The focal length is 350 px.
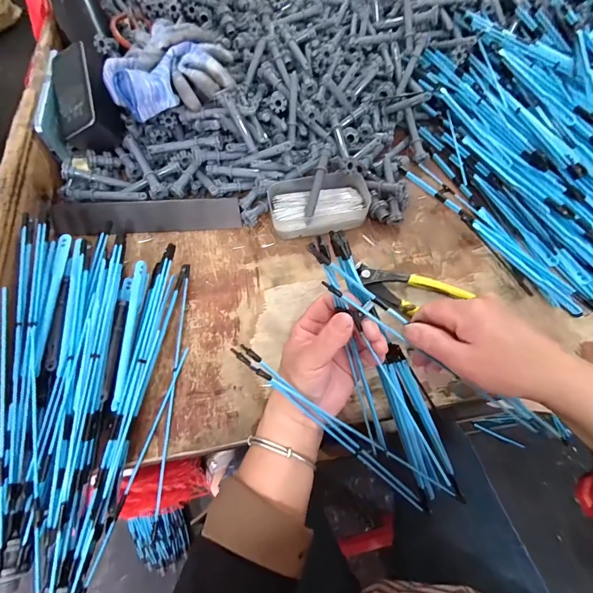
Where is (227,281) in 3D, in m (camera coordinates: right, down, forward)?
(-0.080, -0.017, 0.407)

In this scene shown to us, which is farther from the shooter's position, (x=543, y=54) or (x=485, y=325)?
(x=543, y=54)

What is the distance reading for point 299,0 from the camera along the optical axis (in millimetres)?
571

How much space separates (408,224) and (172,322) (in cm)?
30.7

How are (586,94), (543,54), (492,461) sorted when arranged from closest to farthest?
(586,94) < (543,54) < (492,461)

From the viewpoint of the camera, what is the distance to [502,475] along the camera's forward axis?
101.5 centimetres

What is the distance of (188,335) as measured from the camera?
1.234ft

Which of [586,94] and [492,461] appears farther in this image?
[492,461]

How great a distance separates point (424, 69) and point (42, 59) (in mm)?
528

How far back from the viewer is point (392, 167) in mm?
465

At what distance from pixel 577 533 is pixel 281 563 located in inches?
43.50

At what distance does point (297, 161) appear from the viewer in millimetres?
460

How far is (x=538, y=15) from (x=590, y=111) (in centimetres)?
20.8

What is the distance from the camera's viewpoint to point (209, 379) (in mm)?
354

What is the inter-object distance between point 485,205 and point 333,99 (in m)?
0.246

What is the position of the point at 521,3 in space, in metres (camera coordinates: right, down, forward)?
(0.328, -0.427, 0.513)

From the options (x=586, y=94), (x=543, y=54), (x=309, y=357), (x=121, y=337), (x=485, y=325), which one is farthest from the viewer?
(x=543, y=54)

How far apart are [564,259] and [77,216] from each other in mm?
570

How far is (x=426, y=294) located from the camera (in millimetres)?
395

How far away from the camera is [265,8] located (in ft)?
1.831

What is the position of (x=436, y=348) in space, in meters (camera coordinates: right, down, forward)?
(0.106, 0.039, 0.267)

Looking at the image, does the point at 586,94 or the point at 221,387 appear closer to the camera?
the point at 221,387

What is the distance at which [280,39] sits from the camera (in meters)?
0.513
